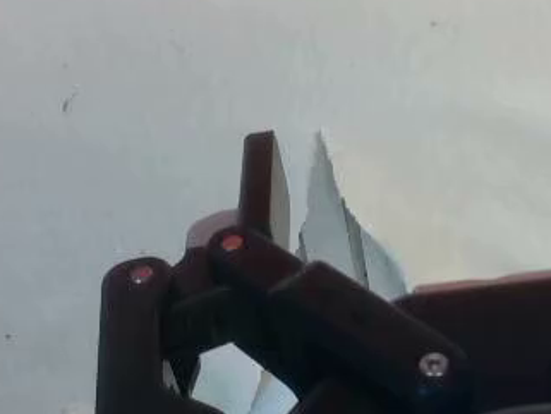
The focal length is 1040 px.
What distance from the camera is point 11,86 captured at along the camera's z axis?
65.3cm

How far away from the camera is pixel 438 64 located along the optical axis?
2.117 feet

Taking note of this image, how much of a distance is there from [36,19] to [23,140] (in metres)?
0.087

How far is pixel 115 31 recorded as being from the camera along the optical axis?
631 mm

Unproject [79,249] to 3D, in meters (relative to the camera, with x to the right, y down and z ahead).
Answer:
(-0.136, 0.030, 0.735)

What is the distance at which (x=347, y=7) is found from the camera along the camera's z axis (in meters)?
0.622

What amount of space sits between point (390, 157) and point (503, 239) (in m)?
0.112

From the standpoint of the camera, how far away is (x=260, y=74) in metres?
0.650

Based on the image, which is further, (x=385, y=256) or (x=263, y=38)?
(x=385, y=256)

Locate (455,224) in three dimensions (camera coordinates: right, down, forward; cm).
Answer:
(12.6, 1.2, 72.4)

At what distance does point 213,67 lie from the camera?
0.646m

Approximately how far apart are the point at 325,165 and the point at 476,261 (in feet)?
0.466

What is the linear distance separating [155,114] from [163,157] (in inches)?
1.30

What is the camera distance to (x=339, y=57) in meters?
0.642

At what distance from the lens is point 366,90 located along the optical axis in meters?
0.657

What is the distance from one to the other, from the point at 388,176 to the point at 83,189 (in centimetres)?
20.3

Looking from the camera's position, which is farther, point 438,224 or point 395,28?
point 438,224

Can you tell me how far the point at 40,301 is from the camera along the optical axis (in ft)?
2.511

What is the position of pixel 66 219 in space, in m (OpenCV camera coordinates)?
(-0.141, 0.009, 0.719)

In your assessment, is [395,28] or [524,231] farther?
[524,231]

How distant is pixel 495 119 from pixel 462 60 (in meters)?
0.050
